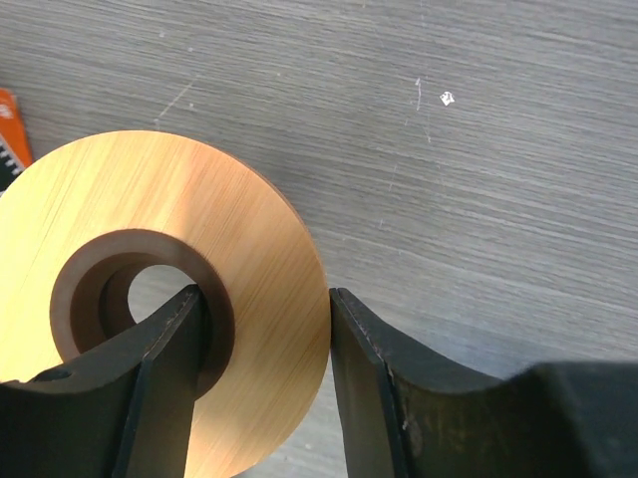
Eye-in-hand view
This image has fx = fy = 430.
estimated 3D distance, the spot at (624, 233) to the spot at (360, 21) (cm) = 20
the spot at (624, 233) depth value (cm) = 26
the spot at (310, 54) distance from viewpoint (cm) = 26
the spot at (230, 364) vs the spot at (627, 24) farther = spot at (627, 24)
the spot at (119, 439) camera depth (cm) = 6
more distant: the spot at (360, 21) or the spot at (376, 341) = spot at (360, 21)
d(the spot at (119, 439), the spot at (310, 54)) (cm) = 25
